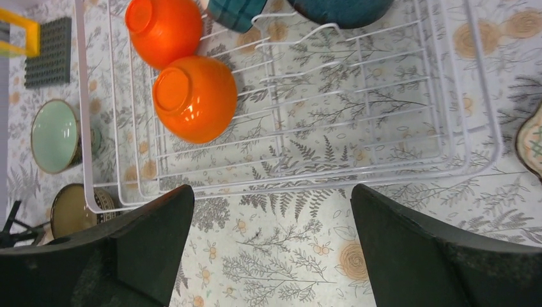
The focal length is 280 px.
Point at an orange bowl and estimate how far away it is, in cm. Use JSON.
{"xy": [164, 23], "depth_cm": 34.5}
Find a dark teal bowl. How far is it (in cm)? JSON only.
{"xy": [353, 13], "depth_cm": 24.8}
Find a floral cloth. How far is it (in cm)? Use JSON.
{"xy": [273, 255], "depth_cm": 35.4}
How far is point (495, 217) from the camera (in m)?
0.268
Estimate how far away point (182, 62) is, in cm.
32.7
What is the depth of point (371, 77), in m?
0.317
